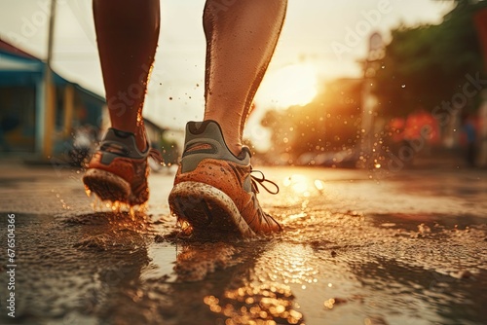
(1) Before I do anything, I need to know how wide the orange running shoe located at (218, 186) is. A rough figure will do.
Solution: About 5 inches.
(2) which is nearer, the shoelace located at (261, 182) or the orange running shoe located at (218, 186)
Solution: The orange running shoe.
